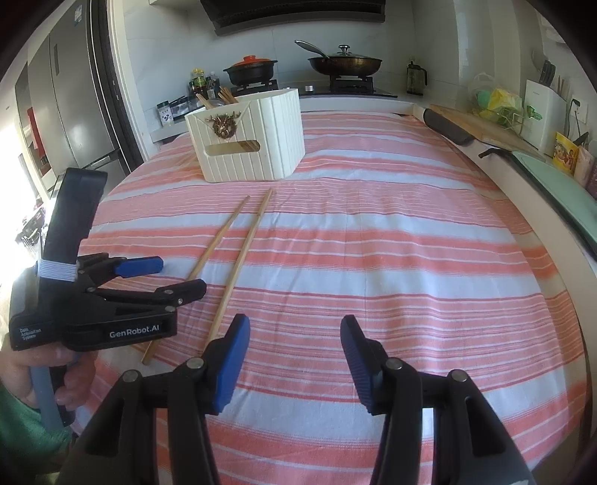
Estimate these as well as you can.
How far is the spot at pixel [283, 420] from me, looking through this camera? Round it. about 11cm
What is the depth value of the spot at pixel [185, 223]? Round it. about 28cm
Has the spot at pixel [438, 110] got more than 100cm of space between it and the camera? no
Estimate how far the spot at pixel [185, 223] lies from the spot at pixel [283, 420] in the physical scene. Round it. about 26cm
